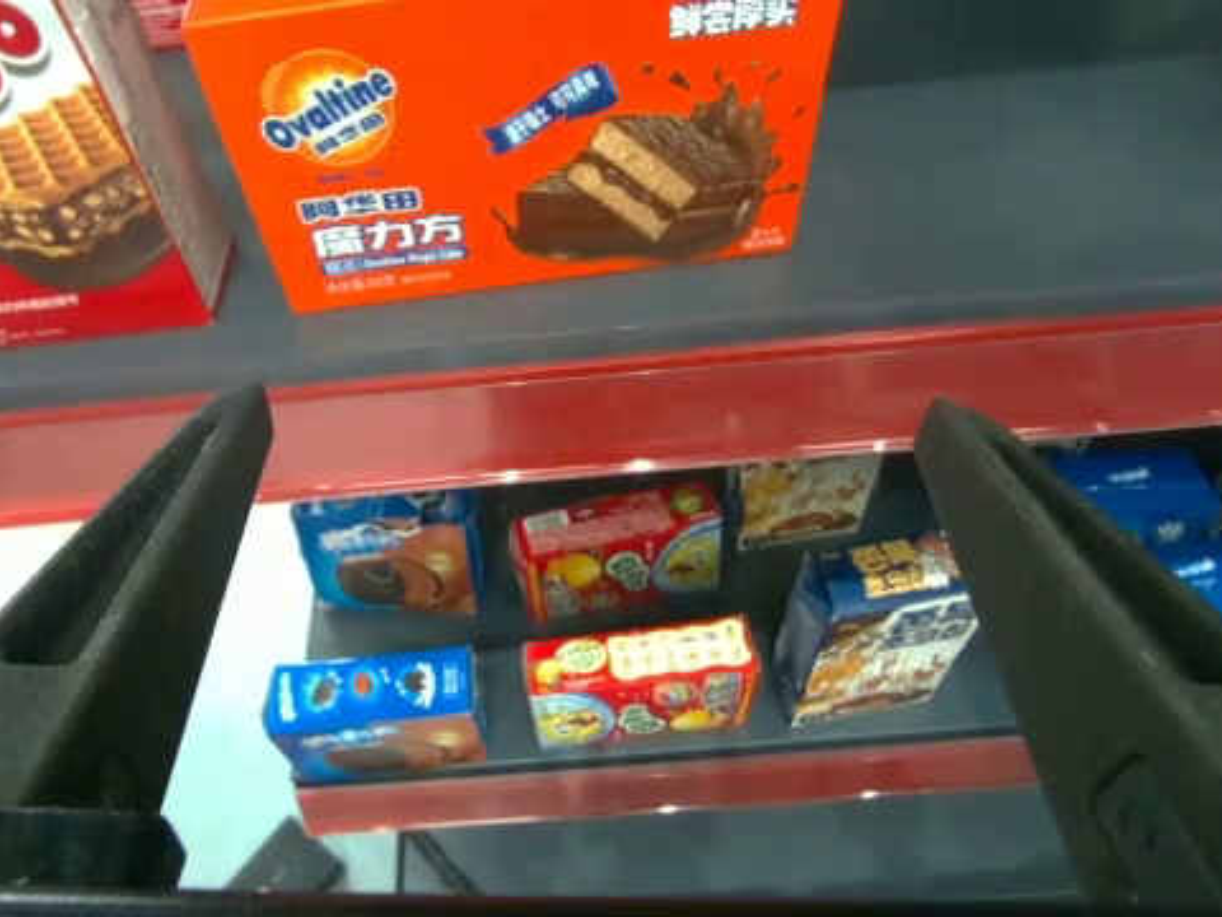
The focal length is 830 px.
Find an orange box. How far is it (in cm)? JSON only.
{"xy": [484, 143], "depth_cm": 20.9}
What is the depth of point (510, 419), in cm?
22.4
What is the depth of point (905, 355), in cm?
21.8
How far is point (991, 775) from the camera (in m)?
0.509
